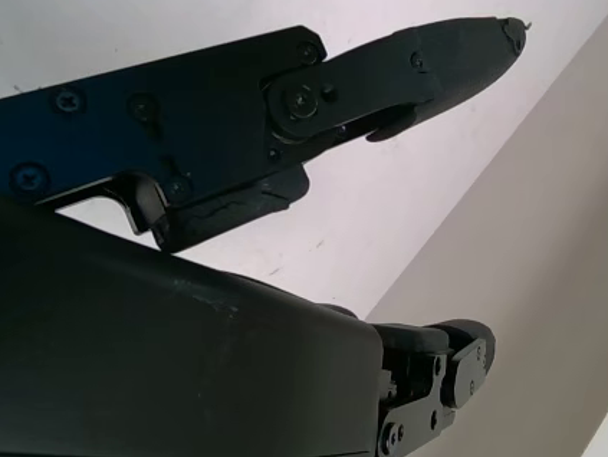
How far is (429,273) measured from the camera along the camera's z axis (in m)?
0.81

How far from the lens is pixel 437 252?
81.2 cm

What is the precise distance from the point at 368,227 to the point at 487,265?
25.9 cm

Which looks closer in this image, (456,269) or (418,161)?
(418,161)

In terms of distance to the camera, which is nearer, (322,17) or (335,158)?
(322,17)

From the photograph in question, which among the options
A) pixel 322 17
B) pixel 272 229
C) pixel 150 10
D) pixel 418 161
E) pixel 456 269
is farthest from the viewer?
pixel 456 269

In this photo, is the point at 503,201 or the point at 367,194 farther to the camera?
the point at 503,201

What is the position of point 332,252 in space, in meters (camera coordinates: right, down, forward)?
(0.031, 0.024, 0.593)

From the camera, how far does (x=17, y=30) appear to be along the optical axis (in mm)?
248

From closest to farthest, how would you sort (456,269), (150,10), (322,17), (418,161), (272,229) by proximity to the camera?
(150,10) < (322,17) < (272,229) < (418,161) < (456,269)

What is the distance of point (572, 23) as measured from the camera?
731mm

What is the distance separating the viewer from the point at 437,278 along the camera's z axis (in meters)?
0.80

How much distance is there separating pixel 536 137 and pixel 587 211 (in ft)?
0.43

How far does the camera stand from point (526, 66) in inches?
27.60

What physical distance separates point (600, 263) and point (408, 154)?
0.37 metres

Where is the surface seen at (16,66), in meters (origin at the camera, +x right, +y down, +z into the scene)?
(-0.129, -0.073, 0.257)

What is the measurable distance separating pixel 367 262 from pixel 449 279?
0.18 m

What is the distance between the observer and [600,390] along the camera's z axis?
0.72m

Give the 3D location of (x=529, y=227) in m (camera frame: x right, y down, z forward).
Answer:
(0.326, -0.001, 0.798)

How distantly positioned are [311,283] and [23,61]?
1.275 feet

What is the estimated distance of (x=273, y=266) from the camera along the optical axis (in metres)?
0.52

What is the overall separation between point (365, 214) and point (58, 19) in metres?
0.40

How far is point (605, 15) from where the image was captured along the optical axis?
81.0 centimetres
